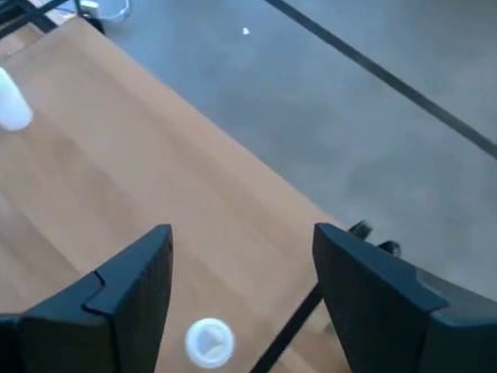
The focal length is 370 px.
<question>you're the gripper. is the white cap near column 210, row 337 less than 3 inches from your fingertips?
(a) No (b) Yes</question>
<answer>a</answer>
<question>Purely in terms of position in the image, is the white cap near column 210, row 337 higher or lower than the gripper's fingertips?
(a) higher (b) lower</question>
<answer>b</answer>
